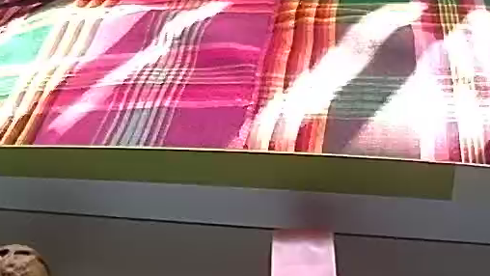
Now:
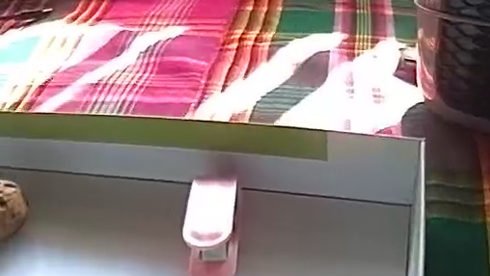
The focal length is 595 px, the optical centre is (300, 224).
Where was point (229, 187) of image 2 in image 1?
[324, 249]
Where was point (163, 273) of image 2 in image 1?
out of view
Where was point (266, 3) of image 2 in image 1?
out of view
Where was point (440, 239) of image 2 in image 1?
out of view
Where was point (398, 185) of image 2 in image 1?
out of view
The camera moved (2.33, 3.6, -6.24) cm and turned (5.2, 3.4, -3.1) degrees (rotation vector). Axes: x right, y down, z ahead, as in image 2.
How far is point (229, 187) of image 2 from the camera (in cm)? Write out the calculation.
In image 1: (324, 249)
Lens distortion: small
With the camera's turn undone = (324, 249) rotated by (-5.2, -3.4, 3.1) degrees = (286, 304)
Parallax in y = 304 - 187 = 117 px
Pixels from centre = 304 - 224 = 80 px
Depth = (focal length * move down - pixels from centre * move ahead) / parallax = (595 * 3.6 - 80 * (-6.24)) / 117 = (2142 - (-499.2)) / 117 = 2641.2 / 117 = 22.6 cm
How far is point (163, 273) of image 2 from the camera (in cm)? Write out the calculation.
In image 1: out of view, so can't triangulate
Depth: about 22.4 cm
